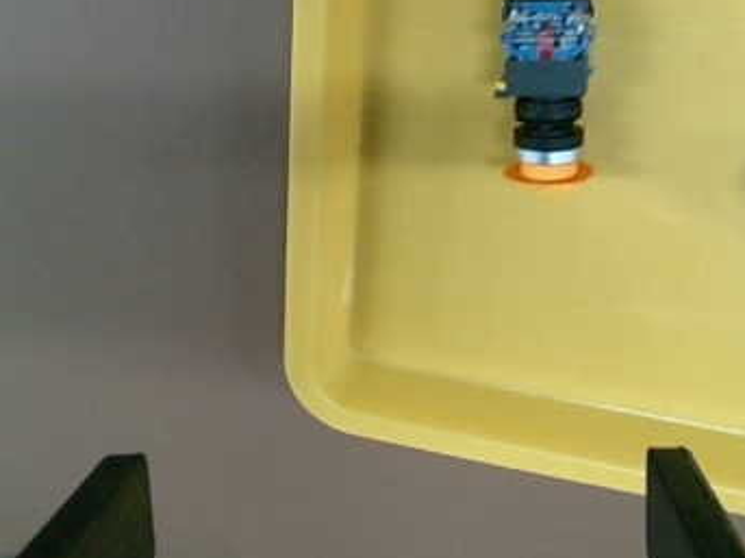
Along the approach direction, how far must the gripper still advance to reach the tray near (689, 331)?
Approximately 22.1 centimetres.

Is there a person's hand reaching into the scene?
No, there isn't.

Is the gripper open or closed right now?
It's open.

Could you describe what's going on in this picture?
A yellow tray with a rounded corner sits on a plain grey surface. Near the top of the tray lies a small device with a blue section, a black body and an orange round end. Two dark gripper fingers show at the bottom corners of the view.

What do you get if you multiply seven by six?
Forty-two.

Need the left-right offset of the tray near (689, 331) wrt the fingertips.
Right by 12.2 centimetres.

